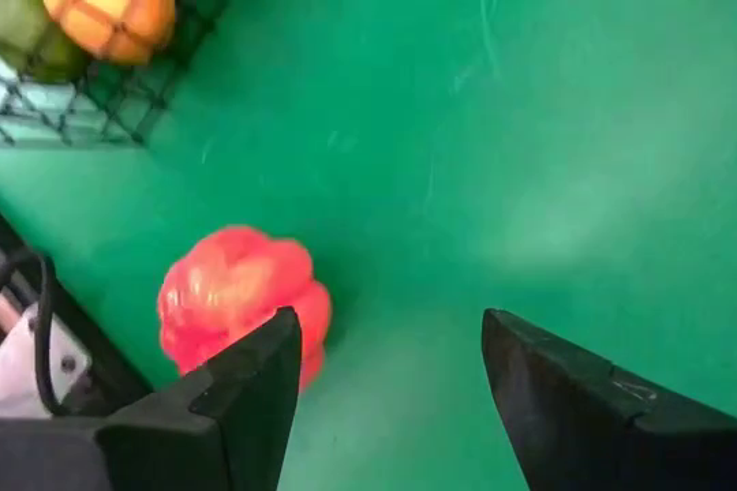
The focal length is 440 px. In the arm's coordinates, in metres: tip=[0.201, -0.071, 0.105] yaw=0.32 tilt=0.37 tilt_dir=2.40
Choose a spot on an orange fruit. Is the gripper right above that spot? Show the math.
Orange fruit: at (120, 29)
Going straight down, the gripper lands at: (417, 280)
Gap right in the image ≈ -0.133 m
Gap up in the image ≈ 0.120 m
Image right, in the arm's axes = (cos(yaw), sin(yaw)) = (cos(0.32), sin(0.32)) = (0.949, 0.315)
Image up, in the arm's axes = (-sin(yaw), cos(yaw)) = (-0.315, 0.949)
Move = gap right × image right + gap up × image up = -0.133 × (0.949, 0.315) + 0.120 × (-0.315, 0.949) = (-0.164, 0.072) m
Goal = tip + move = (0.201, -0.071) + (-0.164, 0.072) = (0.037, 0.001) m
Distance to move = √((-0.164)² + 0.072²) = 0.179 m
Lined up (within 0.02 m)? 0.179 ≥ 0.02, so no
